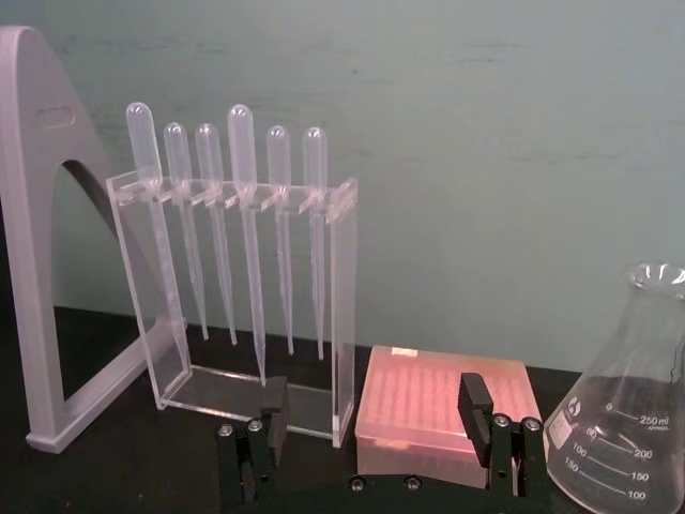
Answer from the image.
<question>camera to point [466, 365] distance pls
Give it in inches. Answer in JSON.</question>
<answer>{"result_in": 12.0}</answer>
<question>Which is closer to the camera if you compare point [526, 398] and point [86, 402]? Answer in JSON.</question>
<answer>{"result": "point [526, 398]"}</answer>
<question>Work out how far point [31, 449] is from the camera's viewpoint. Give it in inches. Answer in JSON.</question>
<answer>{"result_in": 12.3}</answer>
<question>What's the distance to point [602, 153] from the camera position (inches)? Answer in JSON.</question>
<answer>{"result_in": 22.6}</answer>
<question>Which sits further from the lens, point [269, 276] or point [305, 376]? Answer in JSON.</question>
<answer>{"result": "point [269, 276]"}</answer>
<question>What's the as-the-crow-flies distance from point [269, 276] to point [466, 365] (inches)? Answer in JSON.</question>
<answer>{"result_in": 19.5}</answer>
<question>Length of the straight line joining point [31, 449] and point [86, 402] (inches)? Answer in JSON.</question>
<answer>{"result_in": 1.8}</answer>
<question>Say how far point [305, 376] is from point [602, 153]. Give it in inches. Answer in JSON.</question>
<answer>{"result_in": 19.7}</answer>
